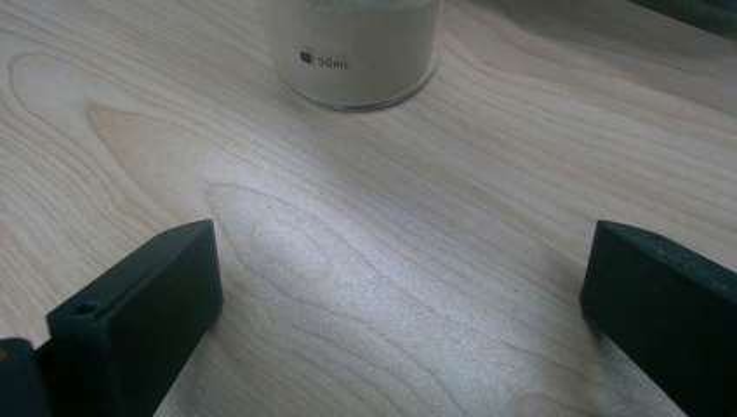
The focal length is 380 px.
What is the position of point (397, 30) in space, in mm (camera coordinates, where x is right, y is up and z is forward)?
(8, 47, 100)

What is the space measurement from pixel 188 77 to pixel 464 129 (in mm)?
96

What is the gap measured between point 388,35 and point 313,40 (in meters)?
0.02

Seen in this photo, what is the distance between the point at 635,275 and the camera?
6.7 cm

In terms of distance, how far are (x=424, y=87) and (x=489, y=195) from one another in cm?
4.5

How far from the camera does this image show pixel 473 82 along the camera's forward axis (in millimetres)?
128

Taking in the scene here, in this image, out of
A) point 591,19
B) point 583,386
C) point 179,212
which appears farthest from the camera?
point 591,19

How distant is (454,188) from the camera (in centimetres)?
10.9

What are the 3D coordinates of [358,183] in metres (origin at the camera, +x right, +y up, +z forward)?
(-0.003, 0.007, 0.111)

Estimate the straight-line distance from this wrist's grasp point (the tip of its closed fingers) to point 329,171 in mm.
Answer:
27

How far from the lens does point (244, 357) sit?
0.291ft

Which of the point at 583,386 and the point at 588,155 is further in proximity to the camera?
the point at 588,155

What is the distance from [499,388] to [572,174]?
6.4cm

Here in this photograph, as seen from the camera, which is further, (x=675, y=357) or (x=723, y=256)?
(x=723, y=256)

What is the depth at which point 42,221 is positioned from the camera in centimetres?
10.6

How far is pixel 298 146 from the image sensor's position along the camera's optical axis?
11.7cm

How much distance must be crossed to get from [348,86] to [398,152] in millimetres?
25

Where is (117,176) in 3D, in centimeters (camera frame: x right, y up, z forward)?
(-7.5, 1.0, 11.3)

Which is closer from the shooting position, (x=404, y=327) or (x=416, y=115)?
(x=404, y=327)

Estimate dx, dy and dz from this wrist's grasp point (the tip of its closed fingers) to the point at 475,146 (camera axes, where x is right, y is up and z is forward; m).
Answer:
(0.024, 0.026, 0.003)

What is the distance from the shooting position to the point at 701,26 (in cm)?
13.9

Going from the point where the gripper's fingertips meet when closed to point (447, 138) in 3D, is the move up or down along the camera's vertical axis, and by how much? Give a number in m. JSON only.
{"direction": "up", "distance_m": 0.028}

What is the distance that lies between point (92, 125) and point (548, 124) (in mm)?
146

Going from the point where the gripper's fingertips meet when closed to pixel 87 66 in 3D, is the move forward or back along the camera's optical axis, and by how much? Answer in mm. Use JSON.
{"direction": "forward", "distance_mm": 22}

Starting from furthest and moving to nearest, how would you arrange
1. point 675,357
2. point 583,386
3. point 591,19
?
1. point 591,19
2. point 583,386
3. point 675,357

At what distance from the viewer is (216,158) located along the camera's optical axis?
4.53 inches

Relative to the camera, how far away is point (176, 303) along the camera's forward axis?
68mm
